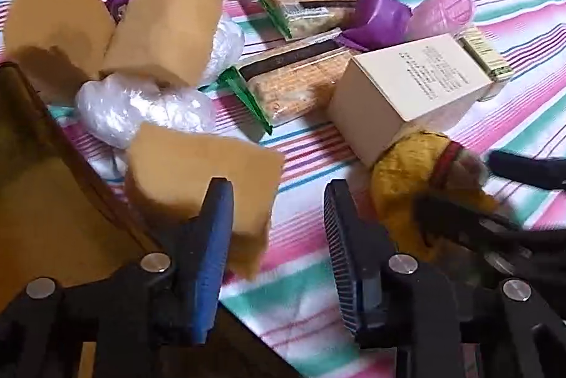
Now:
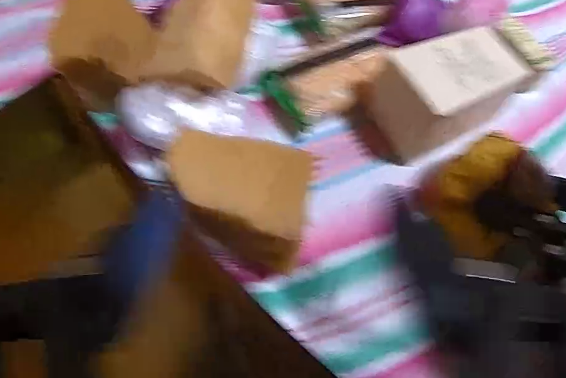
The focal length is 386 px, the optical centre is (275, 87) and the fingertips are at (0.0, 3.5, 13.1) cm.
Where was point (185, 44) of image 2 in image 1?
[148, 38]
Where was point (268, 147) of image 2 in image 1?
[237, 150]
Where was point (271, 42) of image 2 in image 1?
[234, 39]
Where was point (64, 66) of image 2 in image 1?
[18, 54]
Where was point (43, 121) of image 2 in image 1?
out of view
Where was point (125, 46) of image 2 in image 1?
[85, 36]
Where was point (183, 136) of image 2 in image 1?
[143, 134]
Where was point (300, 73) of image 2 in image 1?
[264, 73]
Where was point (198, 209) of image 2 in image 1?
[163, 213]
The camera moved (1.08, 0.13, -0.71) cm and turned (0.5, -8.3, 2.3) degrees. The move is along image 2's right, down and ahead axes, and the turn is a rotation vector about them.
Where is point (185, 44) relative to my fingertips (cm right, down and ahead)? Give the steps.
In image 1: (148, 38)
Lens distortion: too large to triangulate
Depth ≈ 19.6 cm
Right of the camera ≈ -4.7 cm
Down from the camera ≈ -2.3 cm
Offset = (right, down, depth) − fingertips = (-4.7, -2.3, 19.6) − (0.0, 3.5, 13.1) = (-4.7, -5.8, 6.5) cm
Would closing now pinch that exact spot? no
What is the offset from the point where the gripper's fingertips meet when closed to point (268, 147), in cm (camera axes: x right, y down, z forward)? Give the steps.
In image 1: (237, 150)
Lens distortion: small
Without the rotation = (237, 150) rotated by (-0.5, 8.3, -2.3) degrees = (296, 154)
Parallax in x = 296 − 268 = 28 px
Pixels from centre = 296 − 275 = 21 px
Depth = (focal length × move right − pixels from centre × move ahead) ÷ parallax = (386 × 1.08 − 21 × (-0.71)) ÷ 28 = (416.88 − (-14.91)) ÷ 28 = 431.79 ÷ 28 = 15.4 cm
Right of the camera = (x − centre x) × depth ÷ focal length = (268 − 275) × 15.4 ÷ 386 = -0.3 cm
Down from the camera = (y − centre y) × depth ÷ focal length = (147 − 87) × 15.4 ÷ 386 = 2.4 cm
Offset = (right, down, depth) − fingertips = (-0.3, 2.4, 15.4) − (0.0, 3.5, 13.1) = (-0.3, -1.1, 2.3) cm
Would closing now pinch that exact spot? no
